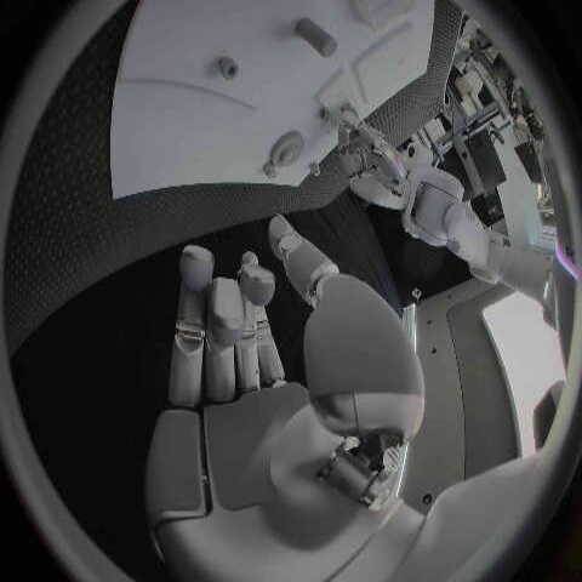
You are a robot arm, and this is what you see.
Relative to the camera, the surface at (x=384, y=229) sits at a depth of 244 centimeters.
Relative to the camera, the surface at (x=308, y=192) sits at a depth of 46 centimeters.
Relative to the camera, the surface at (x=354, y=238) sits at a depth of 183 centimeters.
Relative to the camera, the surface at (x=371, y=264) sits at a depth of 200 centimeters.
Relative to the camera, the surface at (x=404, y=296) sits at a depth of 262 centimeters.
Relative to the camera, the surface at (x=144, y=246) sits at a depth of 19 centimeters.
